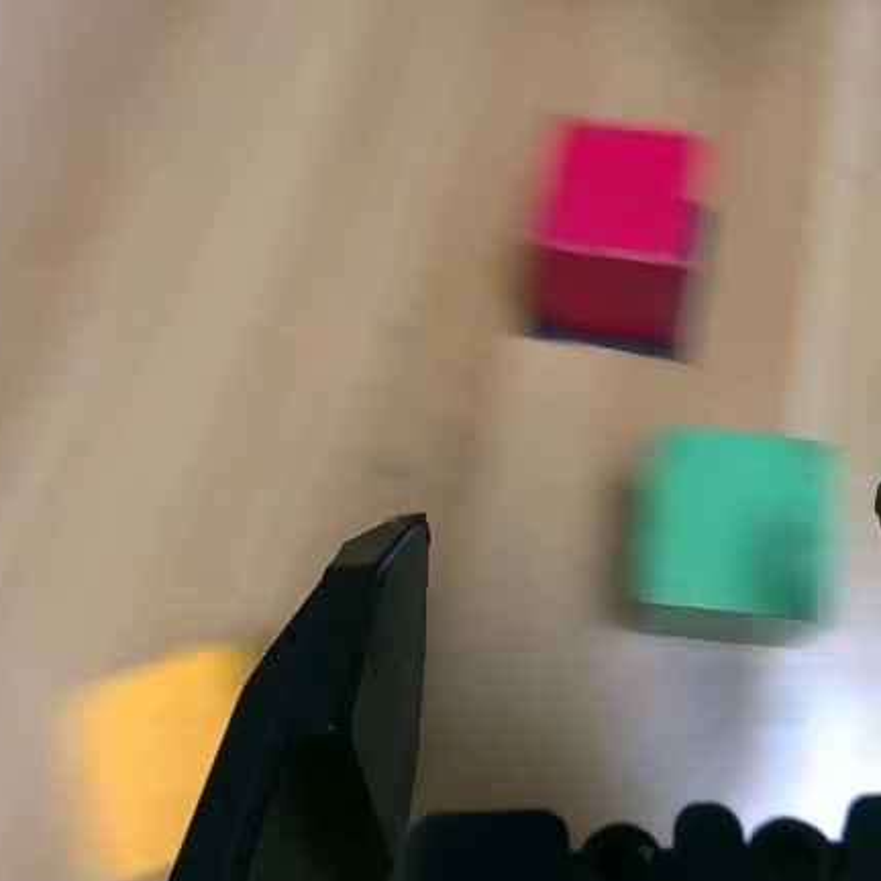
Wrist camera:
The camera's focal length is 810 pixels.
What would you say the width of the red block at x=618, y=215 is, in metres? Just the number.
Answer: 0.039
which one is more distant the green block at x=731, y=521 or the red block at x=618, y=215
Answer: red block
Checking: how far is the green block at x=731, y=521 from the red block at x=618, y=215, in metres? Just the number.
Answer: 0.084
